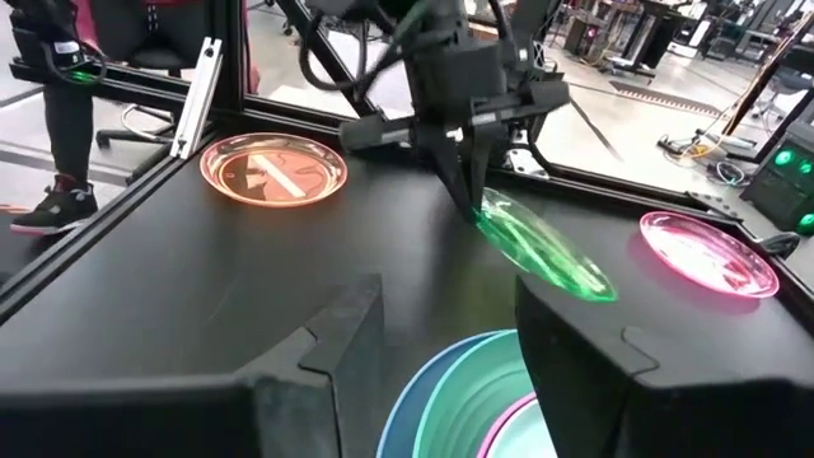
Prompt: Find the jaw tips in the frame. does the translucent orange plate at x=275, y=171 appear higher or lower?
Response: higher

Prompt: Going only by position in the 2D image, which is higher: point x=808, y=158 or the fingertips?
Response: point x=808, y=158

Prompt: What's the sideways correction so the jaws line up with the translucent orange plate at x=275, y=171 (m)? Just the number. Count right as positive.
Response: -0.153

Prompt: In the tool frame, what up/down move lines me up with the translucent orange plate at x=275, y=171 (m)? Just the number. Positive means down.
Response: 0.047

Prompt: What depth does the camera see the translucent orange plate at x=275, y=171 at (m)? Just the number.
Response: 0.453

